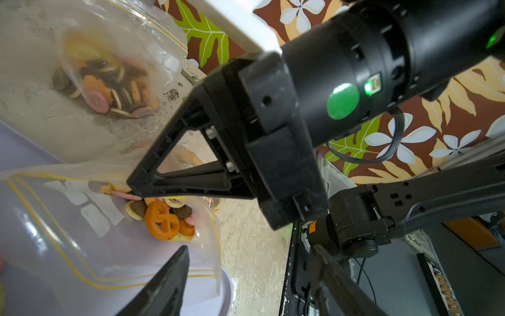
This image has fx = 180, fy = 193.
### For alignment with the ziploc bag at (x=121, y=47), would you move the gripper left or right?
left

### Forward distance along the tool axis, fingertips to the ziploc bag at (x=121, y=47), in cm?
21.6

